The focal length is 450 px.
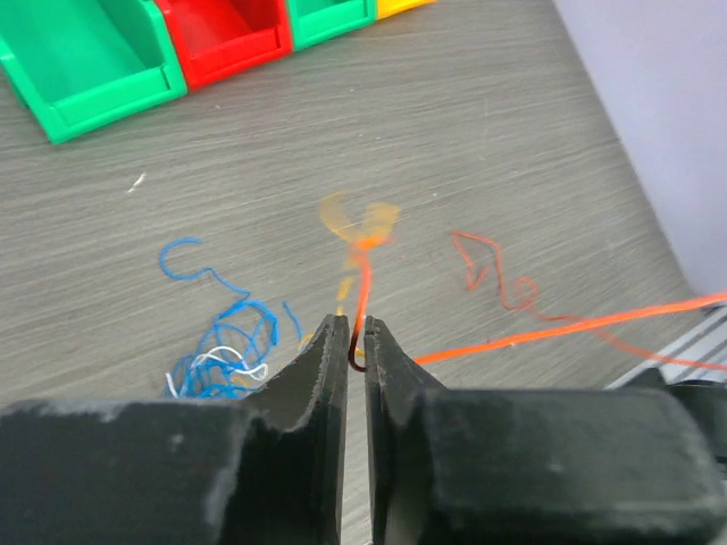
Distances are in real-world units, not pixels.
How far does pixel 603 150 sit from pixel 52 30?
2.259 ft

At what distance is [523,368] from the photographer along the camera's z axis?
1.643 ft

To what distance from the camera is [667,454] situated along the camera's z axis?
0.032m

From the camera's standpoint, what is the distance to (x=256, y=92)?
46.0 centimetres

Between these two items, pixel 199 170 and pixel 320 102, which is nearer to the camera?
pixel 199 170

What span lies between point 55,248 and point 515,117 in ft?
1.804

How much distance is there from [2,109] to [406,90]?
0.400 meters

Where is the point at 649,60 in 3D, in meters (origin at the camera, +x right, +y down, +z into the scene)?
(0.418, -0.315, 0.647)

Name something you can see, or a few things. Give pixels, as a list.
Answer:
- orange cable (545, 332)

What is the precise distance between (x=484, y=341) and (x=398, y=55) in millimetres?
361

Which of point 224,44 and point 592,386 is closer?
point 224,44

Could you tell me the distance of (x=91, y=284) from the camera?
1.176 feet

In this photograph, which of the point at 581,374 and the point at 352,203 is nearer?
the point at 352,203

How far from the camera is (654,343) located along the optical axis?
0.595 m

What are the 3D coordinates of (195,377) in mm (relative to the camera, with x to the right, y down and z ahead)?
(-140, 85, 369)

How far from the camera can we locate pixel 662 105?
64.8 cm

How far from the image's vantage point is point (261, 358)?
394 millimetres

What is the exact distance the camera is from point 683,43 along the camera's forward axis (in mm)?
609
